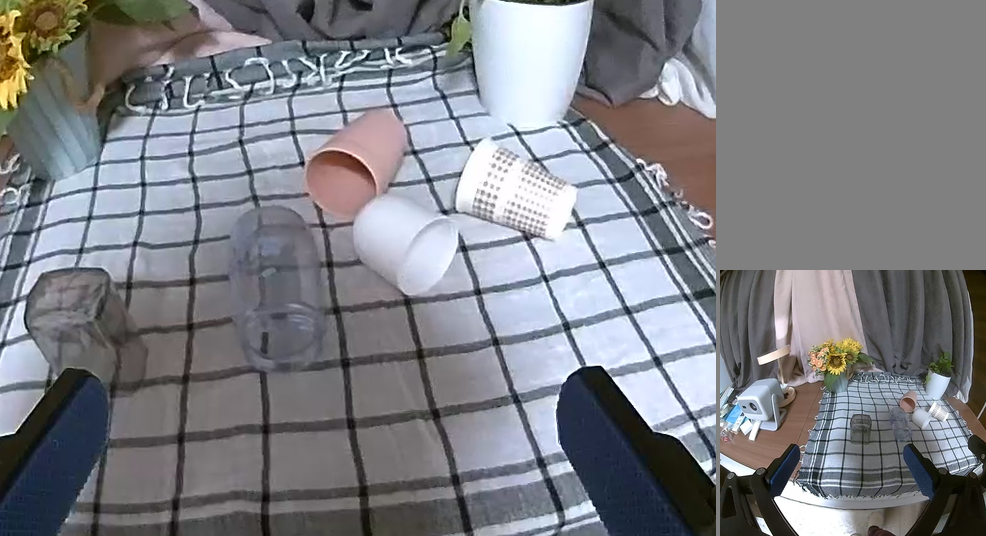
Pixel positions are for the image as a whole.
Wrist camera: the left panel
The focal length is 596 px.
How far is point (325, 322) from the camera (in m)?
0.413
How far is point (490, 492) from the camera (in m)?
0.326
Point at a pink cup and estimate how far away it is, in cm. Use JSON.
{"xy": [358, 162], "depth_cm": 55.6}
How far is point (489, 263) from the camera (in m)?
0.481
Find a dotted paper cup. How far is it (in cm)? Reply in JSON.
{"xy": [516, 188], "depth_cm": 47.6}
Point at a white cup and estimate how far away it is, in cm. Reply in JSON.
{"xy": [407, 241], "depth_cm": 42.9}
